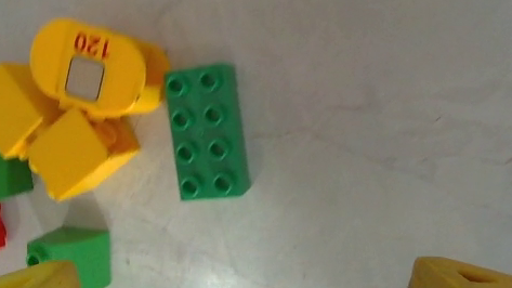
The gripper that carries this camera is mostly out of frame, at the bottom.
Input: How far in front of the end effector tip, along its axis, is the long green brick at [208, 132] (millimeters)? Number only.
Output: 109
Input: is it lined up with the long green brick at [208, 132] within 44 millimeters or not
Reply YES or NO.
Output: YES
